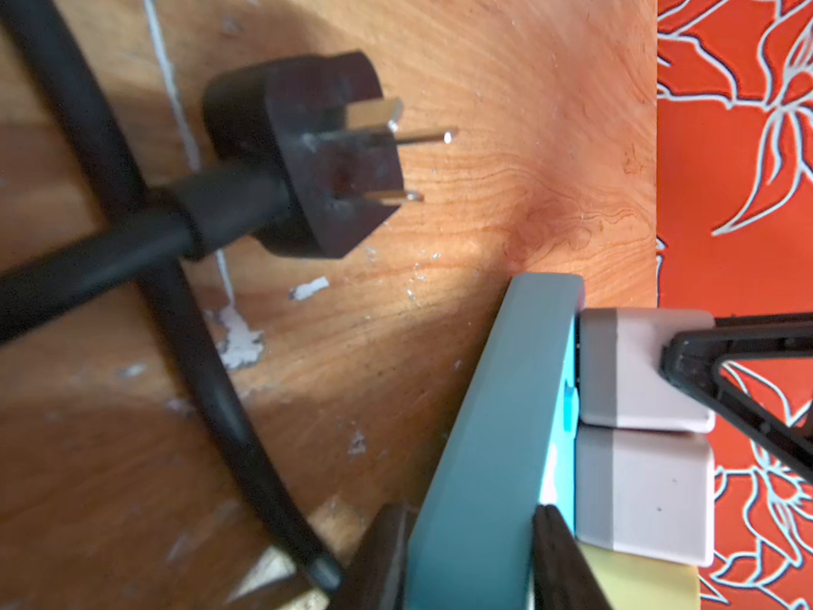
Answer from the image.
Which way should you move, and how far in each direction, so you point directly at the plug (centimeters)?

2.8 cm left / 8.4 cm up

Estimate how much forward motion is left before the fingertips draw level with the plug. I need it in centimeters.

1.2 cm

